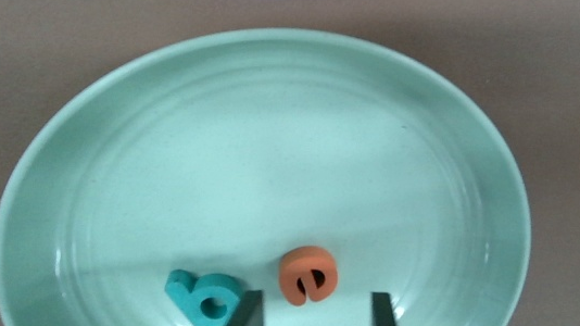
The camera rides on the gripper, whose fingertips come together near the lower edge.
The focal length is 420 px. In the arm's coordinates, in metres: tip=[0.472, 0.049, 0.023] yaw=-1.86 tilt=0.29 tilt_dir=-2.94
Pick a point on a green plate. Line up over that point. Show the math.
Green plate: at (268, 118)
Where the gripper would land: (315, 290)
Offset right in the image ≈ -0.015 m
Offset up in the image ≈ 0.074 m
Image right, in the arm's axes = (cos(yaw), sin(yaw)) = (cos(-1.86), sin(-1.86)) = (-0.285, -0.958)
Image up, in the arm's axes = (-sin(yaw), cos(yaw)) = (0.958, -0.285)
Move = offset right · image right + offset up · image up = -0.015 · (-0.285, -0.958) + 0.074 · (0.958, -0.285) = (0.075, -0.007) m
Target = tip + move = (0.472, 0.049) + (0.075, -0.007) = (0.547, 0.042) m
Length of the move = √(0.075² + (-0.007)²) = 0.075 m
Lined up to begin with (within 0.02 m)? 0.075 ≥ 0.02, so no
